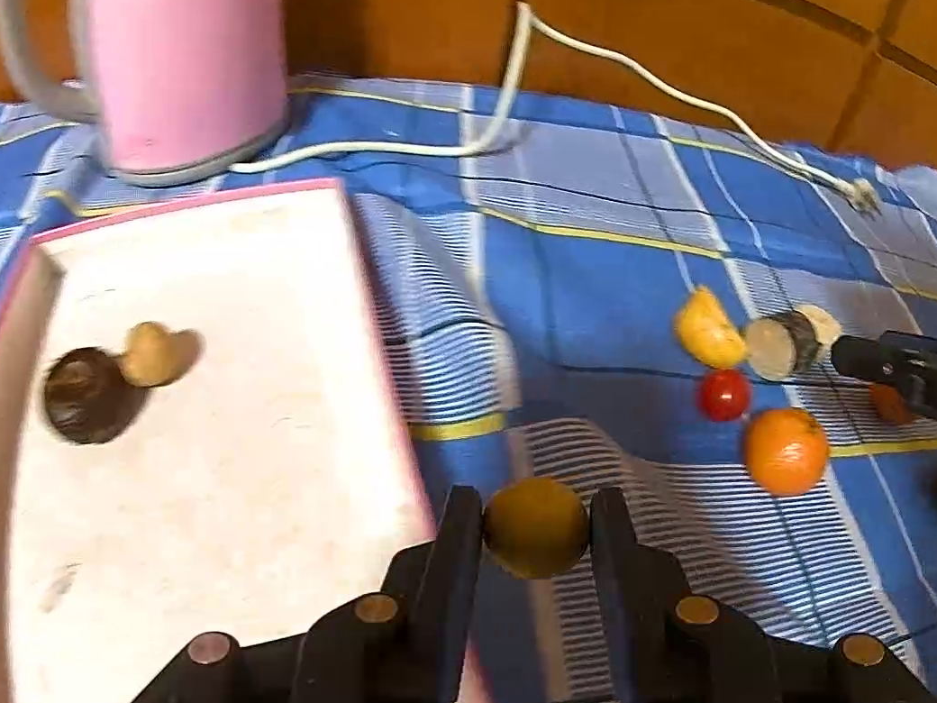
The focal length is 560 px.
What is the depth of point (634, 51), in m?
0.458
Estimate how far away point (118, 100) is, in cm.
23.5
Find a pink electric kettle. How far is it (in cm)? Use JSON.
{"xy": [174, 11], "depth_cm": 21.3}
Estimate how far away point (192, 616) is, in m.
0.144
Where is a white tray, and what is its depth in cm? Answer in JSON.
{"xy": [259, 495], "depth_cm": 17.9}
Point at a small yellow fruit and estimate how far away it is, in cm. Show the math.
Position in the image: (534, 524)
Endpoints: (514, 484), (559, 574)
Size in pixels = √((559 - 514)² + (574 - 484)²) = 101 px
Real size ≈ 2.1 cm
Distance = focal length × real size / size in pixels = 560 × 2.1 / 101 = 11.6 cm
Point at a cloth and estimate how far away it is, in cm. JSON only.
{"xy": [534, 276], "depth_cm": 28.7}
